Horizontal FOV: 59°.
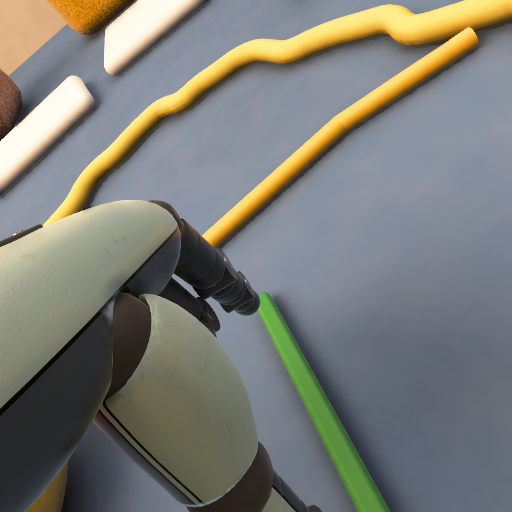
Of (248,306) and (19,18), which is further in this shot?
(19,18)

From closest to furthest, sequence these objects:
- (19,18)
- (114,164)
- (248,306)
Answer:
(248,306)
(114,164)
(19,18)

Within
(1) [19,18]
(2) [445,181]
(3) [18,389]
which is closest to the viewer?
(3) [18,389]

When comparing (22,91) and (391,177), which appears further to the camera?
(22,91)

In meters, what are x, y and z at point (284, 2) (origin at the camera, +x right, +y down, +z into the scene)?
(0.038, -0.340, 0.601)

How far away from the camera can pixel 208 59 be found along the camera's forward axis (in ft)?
2.084

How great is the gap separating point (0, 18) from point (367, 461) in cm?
312.0

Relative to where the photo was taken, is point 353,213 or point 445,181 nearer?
point 445,181

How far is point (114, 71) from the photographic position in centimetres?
82.7

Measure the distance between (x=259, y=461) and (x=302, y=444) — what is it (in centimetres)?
14.2

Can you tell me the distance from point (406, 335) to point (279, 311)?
0.275 ft

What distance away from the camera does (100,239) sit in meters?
0.095

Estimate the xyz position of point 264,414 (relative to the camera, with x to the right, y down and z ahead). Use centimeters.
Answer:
(0.5, 9.2, 25.9)

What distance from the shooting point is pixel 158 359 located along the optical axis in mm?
86

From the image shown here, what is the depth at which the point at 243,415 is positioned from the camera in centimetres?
9.9

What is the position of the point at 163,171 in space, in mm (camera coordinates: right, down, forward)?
(-105, -96, 510)

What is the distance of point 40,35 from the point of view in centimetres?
263.7

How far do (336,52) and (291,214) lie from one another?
208 mm

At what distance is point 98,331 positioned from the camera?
0.077 m

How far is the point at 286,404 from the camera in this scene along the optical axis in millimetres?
255

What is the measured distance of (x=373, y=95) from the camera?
35.1cm

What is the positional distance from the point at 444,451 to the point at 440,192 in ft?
0.506

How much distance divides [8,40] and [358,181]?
299.8cm
